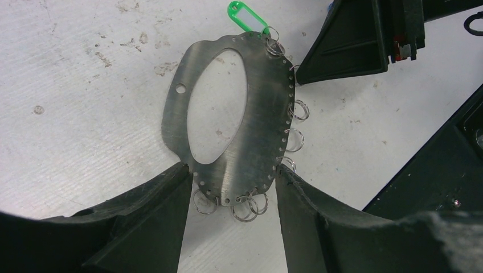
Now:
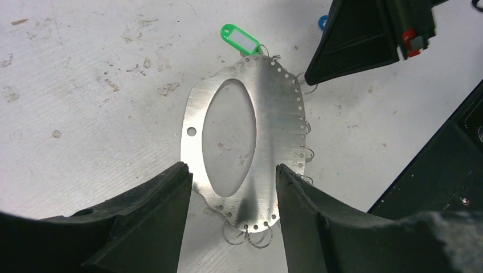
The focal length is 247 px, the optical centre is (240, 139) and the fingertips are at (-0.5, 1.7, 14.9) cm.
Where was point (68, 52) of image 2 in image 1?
[53, 17]
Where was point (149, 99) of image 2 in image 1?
[144, 78]
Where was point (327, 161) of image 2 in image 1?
[327, 156]
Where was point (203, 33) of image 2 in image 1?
[206, 9]
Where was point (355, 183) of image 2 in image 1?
[353, 180]
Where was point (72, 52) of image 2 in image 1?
[58, 18]
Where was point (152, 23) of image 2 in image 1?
out of view
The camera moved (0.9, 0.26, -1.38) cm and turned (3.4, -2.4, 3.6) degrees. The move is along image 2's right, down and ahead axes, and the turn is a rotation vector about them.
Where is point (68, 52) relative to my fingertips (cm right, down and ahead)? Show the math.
In image 1: (53, 17)
Lens distortion: small
Without the rotation = (53, 17) rotated by (-3.4, 2.4, -3.6) degrees = (67, 49)
Disparity in y = 49 − 52 = -3 px, too small to triangulate
Depth ≈ 22.2 cm
Right of the camera ≈ -15.7 cm
Down from the camera ≈ -8.0 cm
Offset = (right, down, depth) − fingertips = (-15.7, -8.0, 22.2) − (-0.5, 1.7, 14.9) = (-15.2, -9.7, 7.3) cm
Between the fingers? no
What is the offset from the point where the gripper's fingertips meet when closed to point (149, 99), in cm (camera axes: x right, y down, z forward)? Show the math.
In image 1: (144, 78)
Lens distortion: small
Without the rotation = (144, 78) rotated by (-3.4, 2.4, -3.6) degrees = (154, 100)
Disparity in x = 154 − 149 = 5 px, too small to triangulate
Depth ≈ 23.2 cm
Right of the camera = (x − centre x) × depth / focal length = (149 − 240) × 23.2 / 247 = -8.5 cm
Down from the camera = (y − centre y) × depth / focal length = (99 − 139) × 23.2 / 247 = -3.8 cm
Offset = (right, down, depth) − fingertips = (-8.5, -3.8, 23.2) − (-0.5, 1.7, 14.9) = (-8.0, -5.5, 8.3) cm
Between the fingers? no
